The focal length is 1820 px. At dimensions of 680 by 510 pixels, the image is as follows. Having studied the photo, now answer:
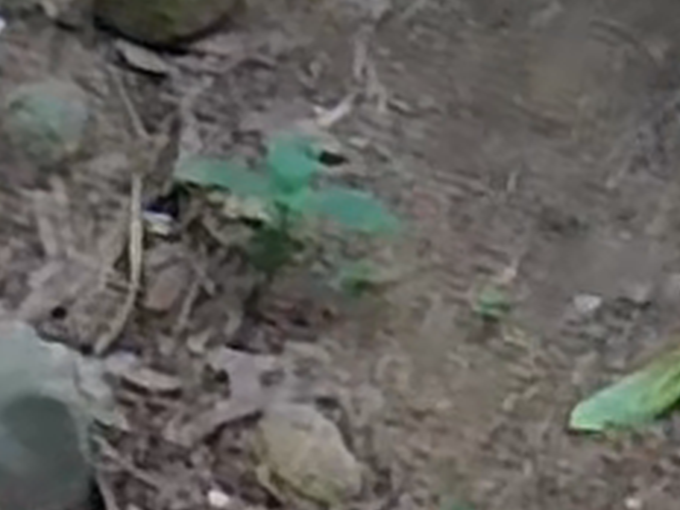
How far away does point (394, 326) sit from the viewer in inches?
34.94

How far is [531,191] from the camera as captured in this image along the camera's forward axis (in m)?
0.950

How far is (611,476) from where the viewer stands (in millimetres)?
806

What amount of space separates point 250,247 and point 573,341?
0.556 feet

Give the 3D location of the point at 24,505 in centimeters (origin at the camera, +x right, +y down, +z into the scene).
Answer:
(-13.8, 11.0, 79.7)

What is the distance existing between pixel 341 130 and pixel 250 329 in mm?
159

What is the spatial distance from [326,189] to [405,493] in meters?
0.210

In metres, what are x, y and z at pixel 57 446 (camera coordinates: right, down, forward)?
(-0.124, 0.084, 0.797)

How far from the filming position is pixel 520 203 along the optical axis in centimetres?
94.4

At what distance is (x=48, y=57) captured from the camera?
1.060m

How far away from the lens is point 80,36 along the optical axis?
3.545ft

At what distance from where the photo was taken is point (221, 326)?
0.887 metres

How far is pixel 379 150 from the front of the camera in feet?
3.230

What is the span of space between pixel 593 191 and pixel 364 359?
16.4 cm

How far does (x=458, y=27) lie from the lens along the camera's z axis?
106.3 cm

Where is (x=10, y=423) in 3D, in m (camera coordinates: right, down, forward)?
(-0.144, 0.074, 0.794)
